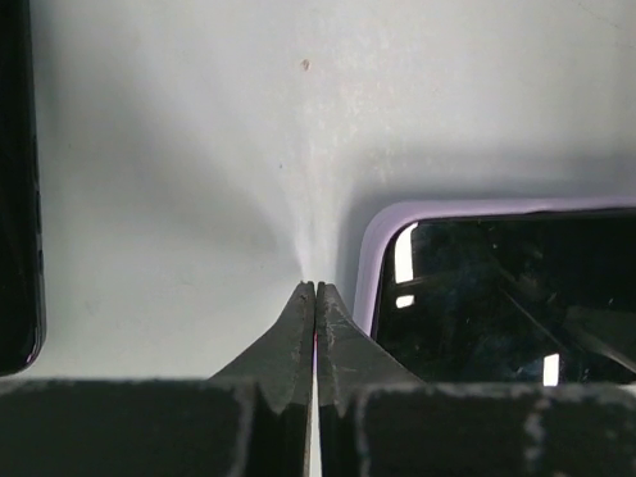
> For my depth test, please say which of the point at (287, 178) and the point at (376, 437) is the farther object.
The point at (287, 178).
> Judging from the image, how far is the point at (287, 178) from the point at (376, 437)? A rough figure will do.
12 centimetres.
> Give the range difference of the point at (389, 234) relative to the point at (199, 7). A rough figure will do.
2 centimetres.
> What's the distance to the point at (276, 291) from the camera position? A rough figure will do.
16 centimetres.
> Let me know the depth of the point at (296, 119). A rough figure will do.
15 centimetres.
